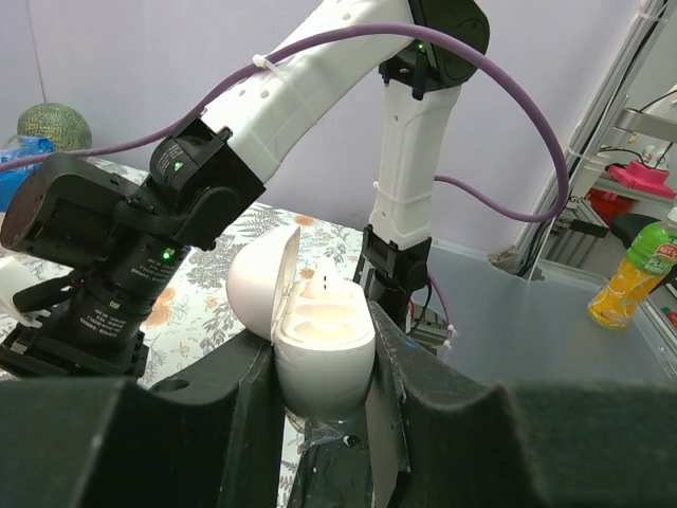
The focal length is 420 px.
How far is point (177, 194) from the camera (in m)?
0.30
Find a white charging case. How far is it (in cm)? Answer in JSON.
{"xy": [321, 333], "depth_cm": 9.7}
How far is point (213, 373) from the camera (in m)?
0.08
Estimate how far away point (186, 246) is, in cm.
33.1
